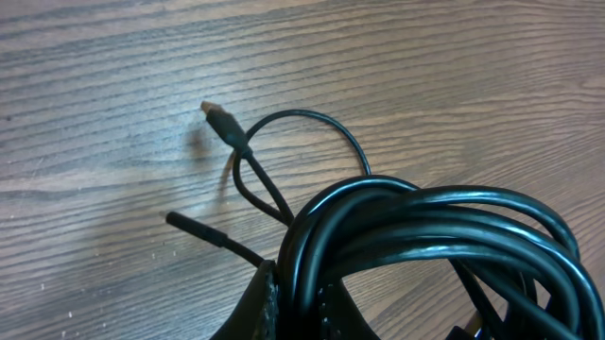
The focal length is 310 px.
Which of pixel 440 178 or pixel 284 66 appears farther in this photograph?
pixel 440 178

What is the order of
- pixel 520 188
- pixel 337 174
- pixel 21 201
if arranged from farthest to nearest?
1. pixel 520 188
2. pixel 337 174
3. pixel 21 201

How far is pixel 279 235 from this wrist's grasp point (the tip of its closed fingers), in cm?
14.6

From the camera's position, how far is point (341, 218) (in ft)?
0.28

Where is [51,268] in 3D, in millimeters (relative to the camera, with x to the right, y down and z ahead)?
(-149, 58, 179)

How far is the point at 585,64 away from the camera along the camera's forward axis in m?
0.46

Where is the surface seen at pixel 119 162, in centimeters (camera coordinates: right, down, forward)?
(-11.9, -0.5, 19.7)

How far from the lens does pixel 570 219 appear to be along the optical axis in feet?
1.36

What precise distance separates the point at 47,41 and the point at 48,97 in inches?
1.38

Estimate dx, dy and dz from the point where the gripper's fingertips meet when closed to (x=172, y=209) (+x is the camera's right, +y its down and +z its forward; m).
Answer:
(-0.088, -0.008, 0.113)

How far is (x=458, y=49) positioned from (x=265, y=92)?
9.35 inches

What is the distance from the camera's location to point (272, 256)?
0.775 ft

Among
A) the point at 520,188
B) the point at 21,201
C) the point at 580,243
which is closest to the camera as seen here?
the point at 21,201

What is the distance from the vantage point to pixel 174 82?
0.702 ft

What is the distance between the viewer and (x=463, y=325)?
31.8cm

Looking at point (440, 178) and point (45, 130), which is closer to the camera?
point (45, 130)

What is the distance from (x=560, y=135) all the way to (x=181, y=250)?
19.33 inches

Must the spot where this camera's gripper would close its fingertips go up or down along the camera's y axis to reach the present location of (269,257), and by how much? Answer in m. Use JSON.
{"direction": "down", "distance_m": 0.033}

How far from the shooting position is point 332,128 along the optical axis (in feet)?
0.87

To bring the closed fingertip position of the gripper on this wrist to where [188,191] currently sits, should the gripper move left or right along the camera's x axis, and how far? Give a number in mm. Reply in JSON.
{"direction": "left", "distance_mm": 79}

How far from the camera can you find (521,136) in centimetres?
37.8

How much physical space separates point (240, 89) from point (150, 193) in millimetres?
99

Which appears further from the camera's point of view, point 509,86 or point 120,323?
point 509,86

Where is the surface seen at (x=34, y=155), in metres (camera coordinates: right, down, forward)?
(-0.158, -0.009, 0.179)

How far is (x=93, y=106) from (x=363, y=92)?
210mm

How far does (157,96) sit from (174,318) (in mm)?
151

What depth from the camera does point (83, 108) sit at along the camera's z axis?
191 mm
